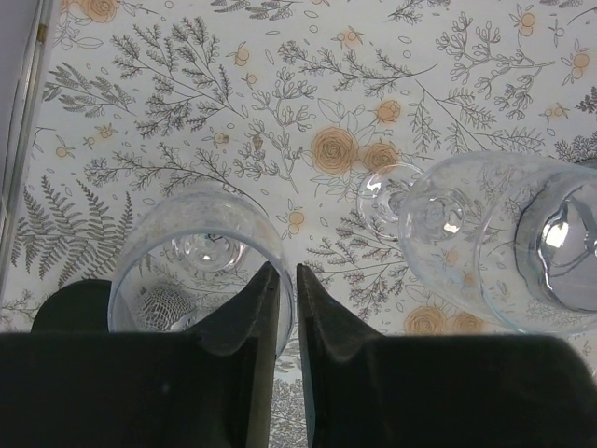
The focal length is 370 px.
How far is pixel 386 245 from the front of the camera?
0.326 meters

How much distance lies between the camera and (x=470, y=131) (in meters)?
0.310

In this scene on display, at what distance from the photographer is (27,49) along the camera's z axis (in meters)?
0.304

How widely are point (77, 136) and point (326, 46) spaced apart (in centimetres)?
22.1

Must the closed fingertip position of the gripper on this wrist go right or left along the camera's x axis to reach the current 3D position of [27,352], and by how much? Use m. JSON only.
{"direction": "left", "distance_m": 0.022}

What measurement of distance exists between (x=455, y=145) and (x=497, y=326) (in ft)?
0.568

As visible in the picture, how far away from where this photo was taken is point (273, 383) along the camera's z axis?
1.135 feet

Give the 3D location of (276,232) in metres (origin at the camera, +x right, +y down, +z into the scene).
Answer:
(-0.013, 0.005, 0.320)

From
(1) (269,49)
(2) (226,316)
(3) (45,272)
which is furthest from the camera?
(3) (45,272)

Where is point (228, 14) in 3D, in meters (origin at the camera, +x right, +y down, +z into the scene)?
(-0.051, -0.171, 0.291)

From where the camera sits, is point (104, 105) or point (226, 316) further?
point (104, 105)

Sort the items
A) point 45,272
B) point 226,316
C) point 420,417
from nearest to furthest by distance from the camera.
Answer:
point 420,417
point 226,316
point 45,272

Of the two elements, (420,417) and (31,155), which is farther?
(31,155)

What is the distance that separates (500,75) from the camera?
303 millimetres

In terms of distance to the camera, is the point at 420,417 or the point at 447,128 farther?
the point at 447,128

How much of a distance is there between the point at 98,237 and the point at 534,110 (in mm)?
393

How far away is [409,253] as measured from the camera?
1.063 feet

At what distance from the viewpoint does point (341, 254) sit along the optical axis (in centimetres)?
32.6

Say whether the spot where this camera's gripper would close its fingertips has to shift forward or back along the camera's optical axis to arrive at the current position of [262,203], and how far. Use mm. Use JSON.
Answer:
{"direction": "forward", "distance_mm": 168}

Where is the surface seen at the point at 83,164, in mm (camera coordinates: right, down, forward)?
(-177, -53, 309)

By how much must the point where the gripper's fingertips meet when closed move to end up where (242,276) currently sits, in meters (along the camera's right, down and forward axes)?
(-0.027, 0.010, 0.061)

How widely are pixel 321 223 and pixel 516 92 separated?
0.198 meters

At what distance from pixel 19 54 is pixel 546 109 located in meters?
0.447

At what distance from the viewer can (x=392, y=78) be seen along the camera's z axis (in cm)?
30.2

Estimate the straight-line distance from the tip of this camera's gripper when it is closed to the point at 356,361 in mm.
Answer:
108

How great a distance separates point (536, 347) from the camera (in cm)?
3.3

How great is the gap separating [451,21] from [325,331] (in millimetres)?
314
